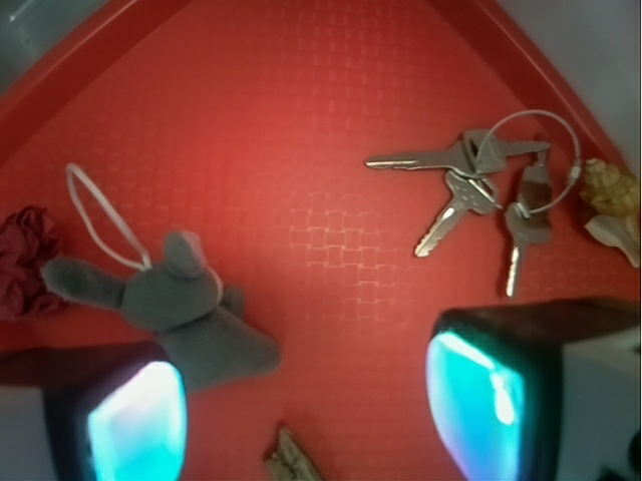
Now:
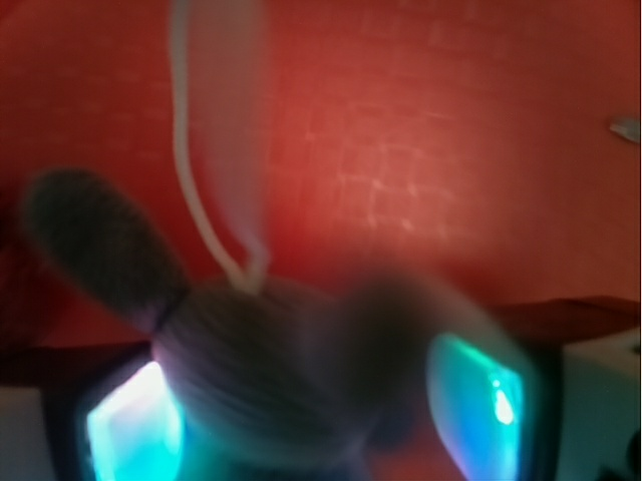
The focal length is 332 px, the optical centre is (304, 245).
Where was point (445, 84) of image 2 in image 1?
[272, 157]
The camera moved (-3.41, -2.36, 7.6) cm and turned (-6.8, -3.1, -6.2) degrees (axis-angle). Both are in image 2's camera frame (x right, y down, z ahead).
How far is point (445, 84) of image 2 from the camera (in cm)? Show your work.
In image 1: (272, 157)
Lens distortion: small
Corrected for the turn = (272, 157) rotated by (6.8, 3.1, 6.2) degrees = (301, 112)
Disparity in x = 301 − 445 = -144 px
Pixels from centre = 301 − 304 = -3 px
Depth = (focal length × move right − pixels from centre × move ahead) / disparity = (332 × (-3.41) − (-3) × 7.6) / (-144) = (-1132.12 − (-22.8)) / (-144) = -1109.32 / (-144) = 7.7 cm
